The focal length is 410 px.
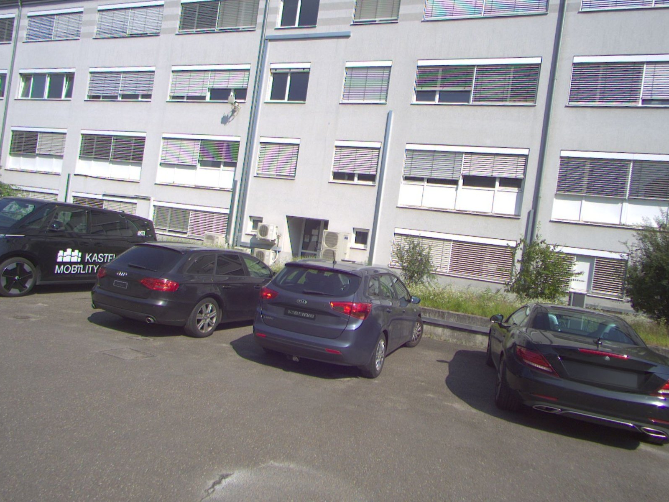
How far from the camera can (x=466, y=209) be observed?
14.7 m

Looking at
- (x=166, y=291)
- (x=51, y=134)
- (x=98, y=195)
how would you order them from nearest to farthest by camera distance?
1. (x=166, y=291)
2. (x=98, y=195)
3. (x=51, y=134)

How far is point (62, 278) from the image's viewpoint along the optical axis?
8.71 meters

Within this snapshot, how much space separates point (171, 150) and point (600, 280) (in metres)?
18.1

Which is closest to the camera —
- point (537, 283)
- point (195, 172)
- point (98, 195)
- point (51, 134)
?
point (537, 283)

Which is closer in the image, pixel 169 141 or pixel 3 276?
pixel 3 276

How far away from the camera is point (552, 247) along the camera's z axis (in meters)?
11.8

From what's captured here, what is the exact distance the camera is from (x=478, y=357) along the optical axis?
7938 millimetres

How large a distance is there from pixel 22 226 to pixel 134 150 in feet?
44.9

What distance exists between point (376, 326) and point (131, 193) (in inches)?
719

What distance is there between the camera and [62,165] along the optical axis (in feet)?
71.2

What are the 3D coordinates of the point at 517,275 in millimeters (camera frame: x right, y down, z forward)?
(5476, 698, 12185)

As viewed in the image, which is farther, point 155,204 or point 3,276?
point 155,204

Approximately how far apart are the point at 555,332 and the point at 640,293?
21.9 ft

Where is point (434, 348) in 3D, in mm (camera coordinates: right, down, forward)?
(2004, 1881, 8183)

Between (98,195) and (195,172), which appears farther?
(98,195)

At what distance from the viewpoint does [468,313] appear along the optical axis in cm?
951

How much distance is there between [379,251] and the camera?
51.2 feet

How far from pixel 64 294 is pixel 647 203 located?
53.5 feet

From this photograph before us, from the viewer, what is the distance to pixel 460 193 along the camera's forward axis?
14845 millimetres

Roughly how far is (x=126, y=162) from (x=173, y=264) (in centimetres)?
1670

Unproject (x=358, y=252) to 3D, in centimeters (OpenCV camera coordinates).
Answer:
(94, 8, 1585)

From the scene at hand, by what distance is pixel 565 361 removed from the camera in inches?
166
